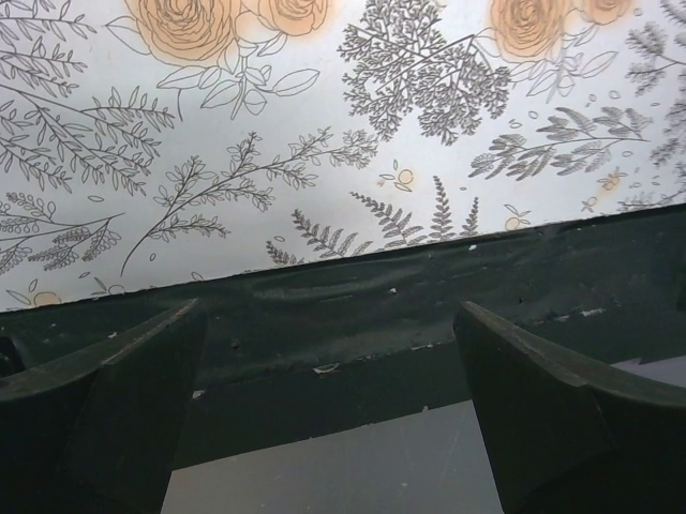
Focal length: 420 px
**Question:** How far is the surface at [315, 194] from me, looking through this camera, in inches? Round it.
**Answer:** 8 in.

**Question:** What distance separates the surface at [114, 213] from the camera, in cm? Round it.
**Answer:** 18 cm.

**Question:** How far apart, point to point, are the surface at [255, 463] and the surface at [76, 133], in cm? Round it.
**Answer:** 21 cm.

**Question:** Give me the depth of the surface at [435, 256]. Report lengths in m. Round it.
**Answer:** 0.23 m.

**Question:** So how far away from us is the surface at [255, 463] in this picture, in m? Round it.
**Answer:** 0.26 m.

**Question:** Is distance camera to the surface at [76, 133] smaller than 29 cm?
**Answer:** Yes.

